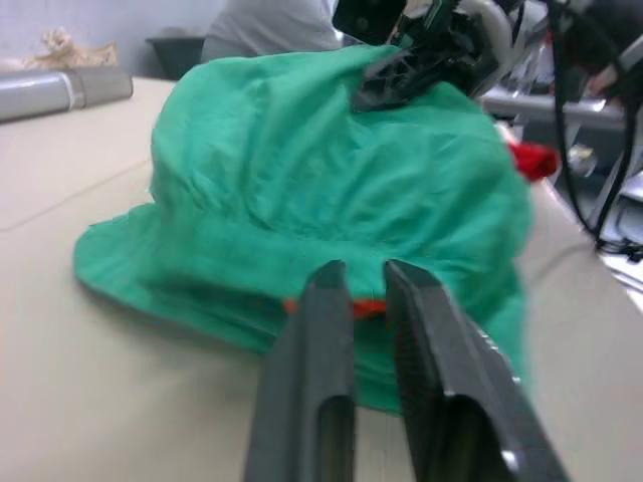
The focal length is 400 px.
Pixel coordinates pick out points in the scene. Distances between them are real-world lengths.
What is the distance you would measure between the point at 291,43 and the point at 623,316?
884 millimetres

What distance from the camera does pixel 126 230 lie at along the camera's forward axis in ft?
0.722

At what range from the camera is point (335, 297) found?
0.074m

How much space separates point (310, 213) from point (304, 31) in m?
0.895

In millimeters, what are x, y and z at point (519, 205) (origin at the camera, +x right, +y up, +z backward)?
(82, 15, -164)

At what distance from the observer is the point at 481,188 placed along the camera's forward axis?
160mm

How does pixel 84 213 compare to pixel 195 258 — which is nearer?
pixel 195 258

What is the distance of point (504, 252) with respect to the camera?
0.154m

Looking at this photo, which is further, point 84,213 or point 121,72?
point 121,72

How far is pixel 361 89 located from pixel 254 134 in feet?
0.198

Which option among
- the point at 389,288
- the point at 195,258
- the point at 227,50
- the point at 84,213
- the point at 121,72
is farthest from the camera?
the point at 227,50

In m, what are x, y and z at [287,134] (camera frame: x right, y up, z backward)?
(-0.014, 0.046, -0.171)

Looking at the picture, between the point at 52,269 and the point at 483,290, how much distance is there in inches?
9.07

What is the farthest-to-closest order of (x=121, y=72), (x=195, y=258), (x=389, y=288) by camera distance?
(x=121, y=72)
(x=195, y=258)
(x=389, y=288)

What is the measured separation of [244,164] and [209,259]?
0.138ft

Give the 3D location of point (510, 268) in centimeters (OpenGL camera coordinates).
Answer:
(8.3, -1.2, -17.3)

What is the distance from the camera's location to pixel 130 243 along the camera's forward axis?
209 mm

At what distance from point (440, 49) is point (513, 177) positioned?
0.100 m

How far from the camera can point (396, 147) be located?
170 millimetres

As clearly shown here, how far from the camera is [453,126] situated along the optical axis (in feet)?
0.603

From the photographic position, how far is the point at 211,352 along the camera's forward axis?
0.591 feet

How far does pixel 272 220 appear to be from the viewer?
0.480 feet

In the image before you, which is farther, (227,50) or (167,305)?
(227,50)
